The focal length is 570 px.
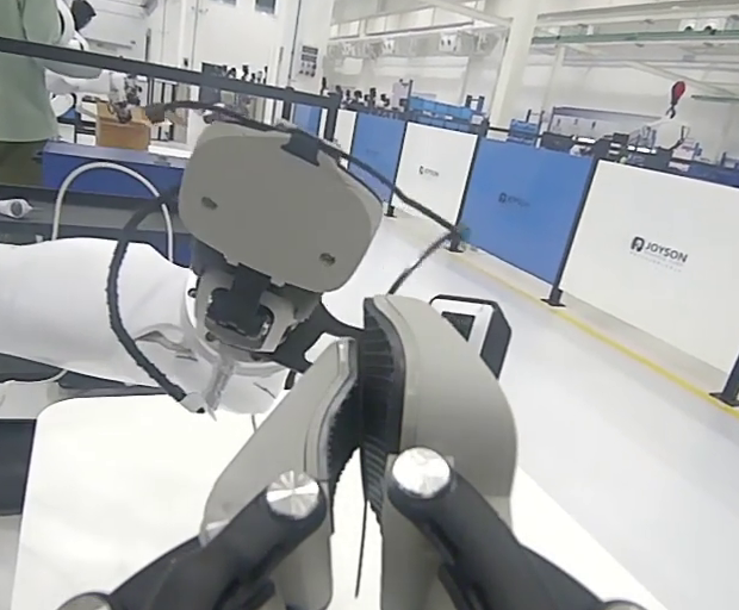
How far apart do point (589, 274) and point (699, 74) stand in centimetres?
282.4

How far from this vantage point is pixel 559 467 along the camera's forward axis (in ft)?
7.124

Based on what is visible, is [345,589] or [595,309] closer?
[345,589]

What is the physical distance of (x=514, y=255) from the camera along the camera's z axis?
4678 millimetres

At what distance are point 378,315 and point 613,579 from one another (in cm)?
62.8

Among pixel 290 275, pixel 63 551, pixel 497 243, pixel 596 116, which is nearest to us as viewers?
pixel 290 275

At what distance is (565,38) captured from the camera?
5.822 m

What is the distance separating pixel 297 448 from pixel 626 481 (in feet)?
7.792

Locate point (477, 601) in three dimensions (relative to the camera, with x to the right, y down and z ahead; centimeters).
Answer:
(1.4, 3.7, 6.9)

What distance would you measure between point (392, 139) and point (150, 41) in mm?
2734

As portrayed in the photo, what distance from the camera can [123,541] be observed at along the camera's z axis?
1.706ft

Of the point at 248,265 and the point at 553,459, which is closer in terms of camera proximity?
the point at 248,265

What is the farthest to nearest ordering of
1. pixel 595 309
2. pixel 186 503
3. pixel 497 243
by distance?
pixel 497 243, pixel 595 309, pixel 186 503

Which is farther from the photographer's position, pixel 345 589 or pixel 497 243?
pixel 497 243

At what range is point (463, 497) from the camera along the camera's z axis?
0.256 feet

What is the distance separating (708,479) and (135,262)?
8.357 feet

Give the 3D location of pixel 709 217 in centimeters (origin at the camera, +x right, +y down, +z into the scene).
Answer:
(192.6, -48.6, 326.3)

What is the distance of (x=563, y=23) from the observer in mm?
5923

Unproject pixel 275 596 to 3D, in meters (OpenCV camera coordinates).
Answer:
(-0.012, 0.041, 0.078)

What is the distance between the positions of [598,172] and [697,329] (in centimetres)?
128.8

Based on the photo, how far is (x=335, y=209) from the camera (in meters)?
0.165

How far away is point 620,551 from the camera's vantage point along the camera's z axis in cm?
175.3

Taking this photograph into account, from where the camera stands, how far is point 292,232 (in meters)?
0.174
